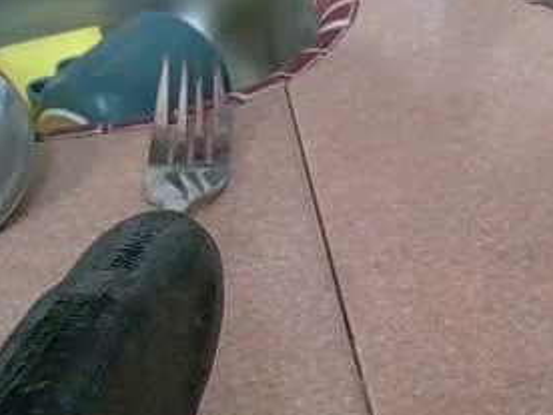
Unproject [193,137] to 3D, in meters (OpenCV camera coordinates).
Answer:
(-0.023, -0.021, 0.244)

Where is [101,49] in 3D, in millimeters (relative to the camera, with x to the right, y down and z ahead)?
(-94, -88, 470)

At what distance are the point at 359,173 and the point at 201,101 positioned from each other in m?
0.055

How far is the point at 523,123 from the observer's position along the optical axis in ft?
0.805

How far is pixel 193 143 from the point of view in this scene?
0.243m

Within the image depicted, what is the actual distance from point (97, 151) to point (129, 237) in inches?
6.36

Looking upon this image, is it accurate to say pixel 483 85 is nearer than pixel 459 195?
No

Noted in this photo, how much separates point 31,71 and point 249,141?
1.096 feet

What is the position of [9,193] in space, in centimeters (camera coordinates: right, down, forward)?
(-6.9, -0.4, 22.8)

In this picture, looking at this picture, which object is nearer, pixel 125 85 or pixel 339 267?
pixel 339 267

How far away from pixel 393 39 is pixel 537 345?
0.149m

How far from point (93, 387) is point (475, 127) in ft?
0.636

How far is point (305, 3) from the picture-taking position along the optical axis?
0.359m

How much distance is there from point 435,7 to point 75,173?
6.01 inches

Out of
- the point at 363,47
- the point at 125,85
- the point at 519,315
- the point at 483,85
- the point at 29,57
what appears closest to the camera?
the point at 519,315

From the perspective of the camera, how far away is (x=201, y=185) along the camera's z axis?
0.230m

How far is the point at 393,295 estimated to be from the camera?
19.5 centimetres

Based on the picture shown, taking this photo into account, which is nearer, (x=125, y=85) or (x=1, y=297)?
(x=1, y=297)

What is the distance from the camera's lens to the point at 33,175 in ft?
0.806

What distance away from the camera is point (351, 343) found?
18.5 centimetres

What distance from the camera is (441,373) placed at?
0.575 ft

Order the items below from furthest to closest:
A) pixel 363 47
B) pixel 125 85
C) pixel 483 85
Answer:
pixel 125 85 > pixel 363 47 > pixel 483 85

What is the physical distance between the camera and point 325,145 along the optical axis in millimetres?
245
